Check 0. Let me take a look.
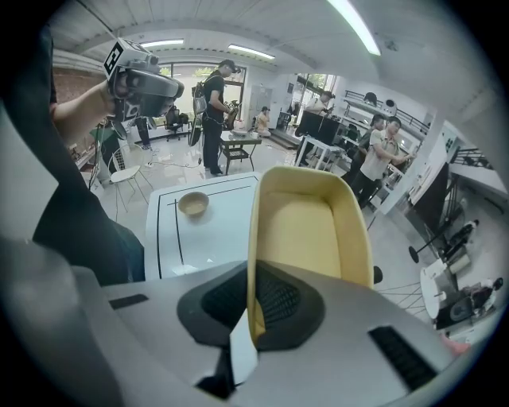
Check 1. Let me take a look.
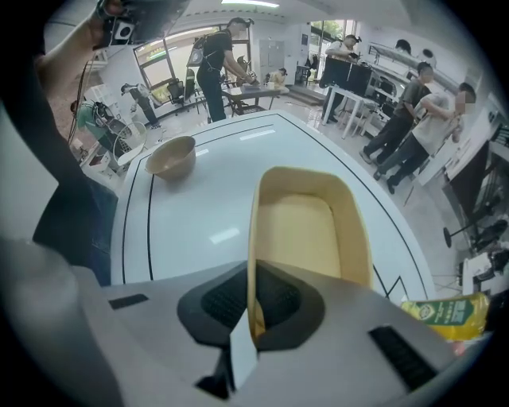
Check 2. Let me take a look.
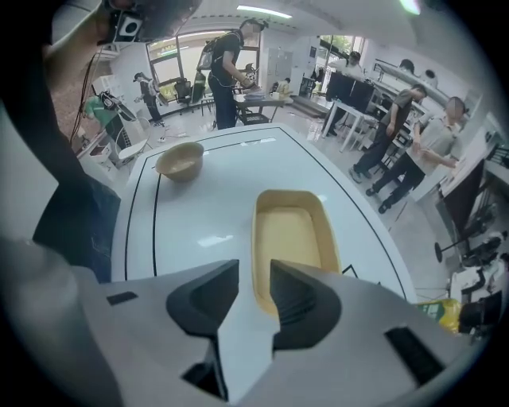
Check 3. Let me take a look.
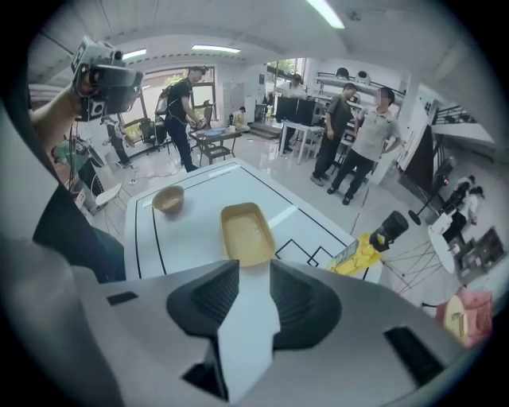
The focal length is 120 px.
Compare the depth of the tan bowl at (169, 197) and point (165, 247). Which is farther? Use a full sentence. Between the tan bowl at (169, 197) and point (165, 247), the one lying at greater depth is the tan bowl at (169, 197).
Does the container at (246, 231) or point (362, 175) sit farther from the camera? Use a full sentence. Of the container at (246, 231) and point (362, 175), the camera is farther from point (362, 175).
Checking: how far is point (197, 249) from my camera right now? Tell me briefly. The depth of point (197, 249) is 1ft.
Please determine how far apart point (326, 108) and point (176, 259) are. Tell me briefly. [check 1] The distance separating point (326, 108) and point (176, 259) is roughly 10ft.
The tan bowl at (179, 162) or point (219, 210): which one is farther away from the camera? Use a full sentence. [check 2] Of the tan bowl at (179, 162) and point (219, 210), the one with the larger depth is the tan bowl at (179, 162).
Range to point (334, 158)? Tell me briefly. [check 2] The range from the camera to point (334, 158) is 5ft.
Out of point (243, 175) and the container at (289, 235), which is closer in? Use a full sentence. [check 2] Of the container at (289, 235) and point (243, 175), the one nearer the lens is the container at (289, 235).
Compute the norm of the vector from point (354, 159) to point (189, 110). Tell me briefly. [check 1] Straight-line distance, point (354, 159) to point (189, 110): 14ft.
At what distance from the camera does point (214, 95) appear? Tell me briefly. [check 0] The image puts point (214, 95) at a depth of 4ft.
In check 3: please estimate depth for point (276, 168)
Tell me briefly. Along the camera's viewing axis, point (276, 168) is 7ft out.
